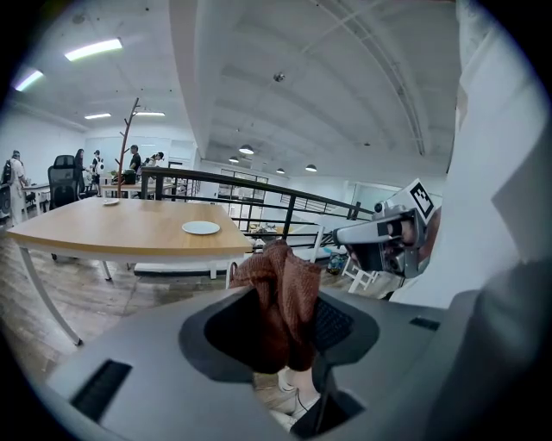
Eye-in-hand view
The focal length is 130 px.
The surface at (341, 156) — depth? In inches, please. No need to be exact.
Roughly 206 inches
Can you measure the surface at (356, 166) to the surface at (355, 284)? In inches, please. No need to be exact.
Roughly 215 inches
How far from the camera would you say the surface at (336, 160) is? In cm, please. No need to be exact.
Roughly 545 centimeters
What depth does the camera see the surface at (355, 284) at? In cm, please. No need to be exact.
Roughly 122 centimeters
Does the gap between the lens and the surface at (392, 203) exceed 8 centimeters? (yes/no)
Yes
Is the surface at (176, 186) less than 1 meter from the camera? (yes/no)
No
